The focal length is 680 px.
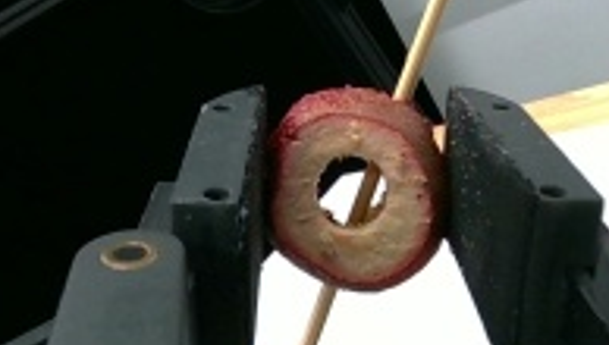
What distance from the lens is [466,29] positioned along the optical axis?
1.852 m

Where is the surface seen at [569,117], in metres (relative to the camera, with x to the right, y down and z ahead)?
(0.196, -0.041, 0.502)

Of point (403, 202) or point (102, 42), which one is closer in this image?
point (403, 202)

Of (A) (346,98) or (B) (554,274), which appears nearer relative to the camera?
(B) (554,274)

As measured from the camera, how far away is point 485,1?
1.767m

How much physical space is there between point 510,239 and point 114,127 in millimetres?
1481

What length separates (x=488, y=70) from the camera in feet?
6.179

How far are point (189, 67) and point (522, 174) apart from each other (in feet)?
5.175

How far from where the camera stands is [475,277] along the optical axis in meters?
0.095

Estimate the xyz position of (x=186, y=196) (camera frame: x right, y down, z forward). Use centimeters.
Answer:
(-1.3, 0.2, 7.7)

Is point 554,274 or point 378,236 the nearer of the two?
point 554,274

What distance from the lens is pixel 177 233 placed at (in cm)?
7.6

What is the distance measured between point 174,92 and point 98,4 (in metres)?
0.260

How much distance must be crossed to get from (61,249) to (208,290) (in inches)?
56.10

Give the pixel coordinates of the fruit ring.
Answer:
[359,189]

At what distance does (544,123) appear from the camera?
1.706 feet

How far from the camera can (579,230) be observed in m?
0.075

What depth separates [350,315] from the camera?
44.2 centimetres
